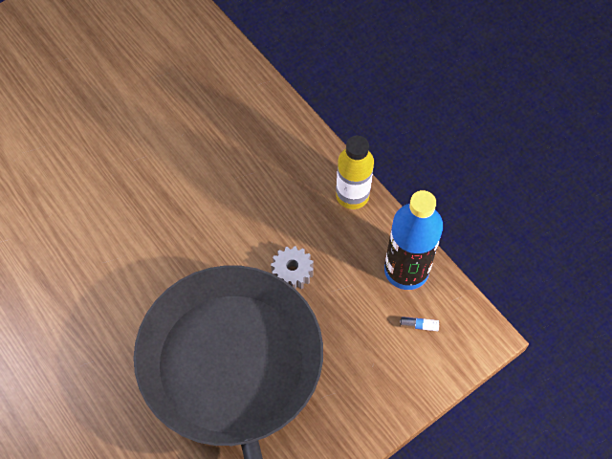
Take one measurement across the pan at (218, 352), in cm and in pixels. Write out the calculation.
Actual size ≈ 23.7 cm
Edge pixels: (142, 323), (314, 388)
Size in pixels = √((314 - 142)² + (388 - 323)²) = 184 px
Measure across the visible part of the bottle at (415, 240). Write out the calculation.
Actual size ≈ 5.9 cm
Edge pixels: (390, 234), (437, 246)
Size in pixels = √((437 - 390)² + (246 - 234)²) = 49 px
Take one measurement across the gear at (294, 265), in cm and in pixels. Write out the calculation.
Actual size ≈ 5.4 cm
Edge pixels: (279, 255), (311, 276)
Size in pixels = √((311 - 279)² + (276 - 255)²) = 38 px
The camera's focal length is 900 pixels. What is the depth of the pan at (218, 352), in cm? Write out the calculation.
Depth = focal length · actual size / size in pixels = 900 · 23.7 / 184 = 115.9 cm
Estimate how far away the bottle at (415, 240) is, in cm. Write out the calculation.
Depth = focal length · actual size / size in pixels = 900 · 5.9 / 49 = 108.4 cm
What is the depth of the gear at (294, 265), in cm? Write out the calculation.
Depth = focal length · actual size / size in pixels = 900 · 5.4 / 38 = 127.9 cm
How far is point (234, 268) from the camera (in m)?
1.20
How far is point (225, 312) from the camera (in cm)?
121.1
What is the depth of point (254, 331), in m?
1.20
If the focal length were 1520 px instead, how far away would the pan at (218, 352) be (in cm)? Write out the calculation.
Depth = focal length · actual size / size in pixels = 1520 · 23.7 / 184 = 195.8 cm
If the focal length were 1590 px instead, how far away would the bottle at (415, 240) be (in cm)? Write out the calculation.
Depth = focal length · actual size / size in pixels = 1590 · 5.9 / 49 = 191.4 cm
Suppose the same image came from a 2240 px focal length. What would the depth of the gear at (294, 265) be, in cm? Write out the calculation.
Depth = focal length · actual size / size in pixels = 2240 · 5.4 / 38 = 318.3 cm
